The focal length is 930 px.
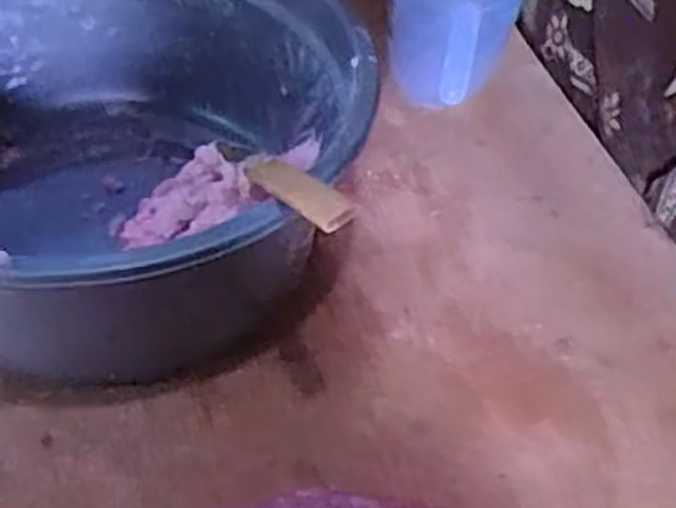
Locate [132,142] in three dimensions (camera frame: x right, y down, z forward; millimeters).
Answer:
(-187, -100, 851)

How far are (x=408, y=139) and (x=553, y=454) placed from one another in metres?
0.358

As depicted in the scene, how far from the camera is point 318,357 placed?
712 mm

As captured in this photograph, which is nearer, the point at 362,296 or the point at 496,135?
the point at 362,296

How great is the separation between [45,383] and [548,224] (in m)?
0.457

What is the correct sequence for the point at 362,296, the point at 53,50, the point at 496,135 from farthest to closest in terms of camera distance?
1. the point at 496,135
2. the point at 53,50
3. the point at 362,296

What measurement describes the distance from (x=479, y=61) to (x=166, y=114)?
29.0 centimetres

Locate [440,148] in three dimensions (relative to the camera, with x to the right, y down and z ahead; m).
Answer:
(0.099, -0.100, 0.905)

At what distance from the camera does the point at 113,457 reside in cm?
63.0

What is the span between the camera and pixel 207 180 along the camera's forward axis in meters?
0.690

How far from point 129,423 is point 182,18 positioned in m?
0.379

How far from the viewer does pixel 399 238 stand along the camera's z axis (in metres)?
0.791

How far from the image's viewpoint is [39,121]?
83.2cm

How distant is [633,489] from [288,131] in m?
0.403

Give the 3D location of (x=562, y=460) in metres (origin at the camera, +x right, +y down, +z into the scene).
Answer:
(0.160, 0.147, 0.652)

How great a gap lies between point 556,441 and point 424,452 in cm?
9.6

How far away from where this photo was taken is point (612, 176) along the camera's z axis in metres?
0.885

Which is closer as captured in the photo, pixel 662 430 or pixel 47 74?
pixel 662 430

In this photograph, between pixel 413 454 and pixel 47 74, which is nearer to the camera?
pixel 413 454

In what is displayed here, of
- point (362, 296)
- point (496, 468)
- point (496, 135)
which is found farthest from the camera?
point (496, 135)

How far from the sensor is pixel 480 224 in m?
0.835

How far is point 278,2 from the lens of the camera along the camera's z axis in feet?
2.565

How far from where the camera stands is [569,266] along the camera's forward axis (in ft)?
2.633
